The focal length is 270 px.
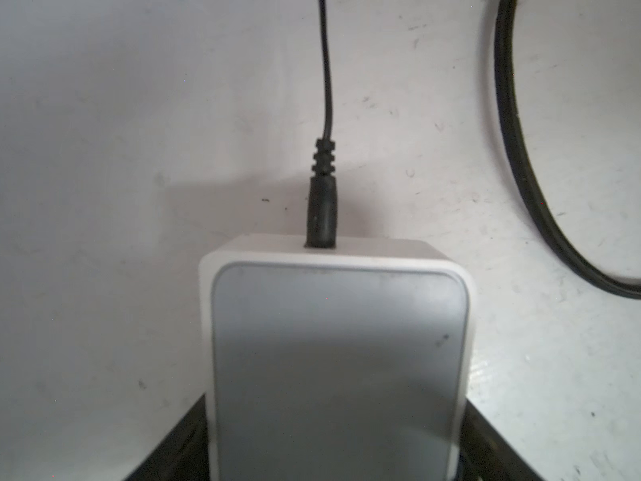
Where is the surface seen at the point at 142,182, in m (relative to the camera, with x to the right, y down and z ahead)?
(-0.069, -0.021, 0.108)

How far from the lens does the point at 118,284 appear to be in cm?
10.7

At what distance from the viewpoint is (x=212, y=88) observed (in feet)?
0.36

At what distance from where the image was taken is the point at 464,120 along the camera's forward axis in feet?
0.38

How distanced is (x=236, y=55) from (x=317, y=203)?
80 mm

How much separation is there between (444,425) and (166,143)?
130 millimetres

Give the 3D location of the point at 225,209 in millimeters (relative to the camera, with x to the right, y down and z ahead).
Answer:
(-38, -12, 109)

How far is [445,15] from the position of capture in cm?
11.6

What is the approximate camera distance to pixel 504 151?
117 mm

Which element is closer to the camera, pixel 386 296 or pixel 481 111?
pixel 386 296

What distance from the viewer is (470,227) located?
11.5cm

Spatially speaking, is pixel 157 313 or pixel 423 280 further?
pixel 157 313

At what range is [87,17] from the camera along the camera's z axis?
0.354 ft

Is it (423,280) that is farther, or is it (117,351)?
(117,351)

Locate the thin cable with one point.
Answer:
(326, 83)

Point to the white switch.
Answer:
[337, 354]

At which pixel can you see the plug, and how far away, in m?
(322, 213), 0.071 m

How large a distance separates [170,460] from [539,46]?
0.645 ft

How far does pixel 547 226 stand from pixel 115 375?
183 mm

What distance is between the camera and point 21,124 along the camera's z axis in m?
0.11
